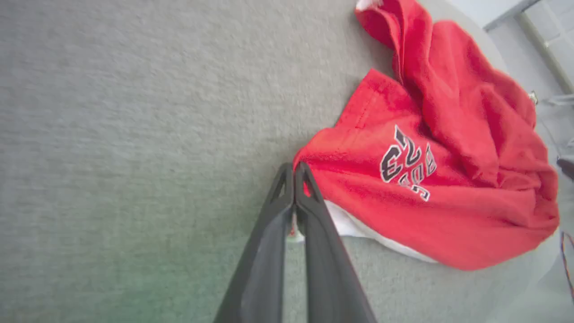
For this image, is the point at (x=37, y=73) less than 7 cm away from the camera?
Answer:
Nope
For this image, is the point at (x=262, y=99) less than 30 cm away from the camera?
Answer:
Yep
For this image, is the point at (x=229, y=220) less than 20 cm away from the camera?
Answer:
Yep
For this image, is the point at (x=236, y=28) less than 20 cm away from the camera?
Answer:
Yep
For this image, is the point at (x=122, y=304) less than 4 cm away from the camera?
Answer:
Nope
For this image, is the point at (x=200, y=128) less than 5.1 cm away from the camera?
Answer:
Nope
